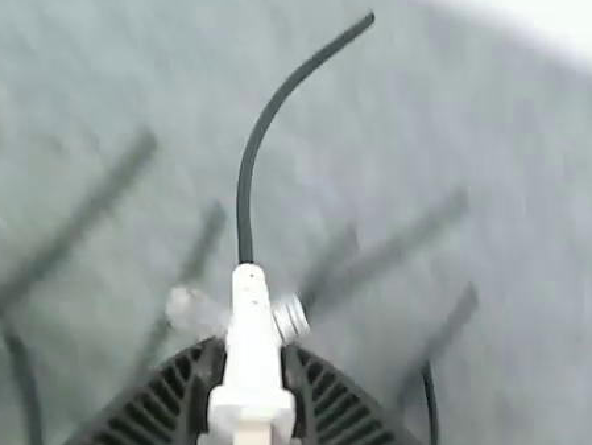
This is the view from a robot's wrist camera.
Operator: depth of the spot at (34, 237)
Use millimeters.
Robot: 287 millimeters
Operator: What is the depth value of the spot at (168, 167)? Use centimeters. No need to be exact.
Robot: 33 centimeters
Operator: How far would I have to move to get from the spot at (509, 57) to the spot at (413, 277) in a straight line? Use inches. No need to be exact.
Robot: 8 inches
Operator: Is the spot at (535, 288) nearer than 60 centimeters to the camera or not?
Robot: Yes
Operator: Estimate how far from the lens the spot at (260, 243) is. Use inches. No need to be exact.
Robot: 13 inches
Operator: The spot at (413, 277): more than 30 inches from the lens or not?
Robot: No
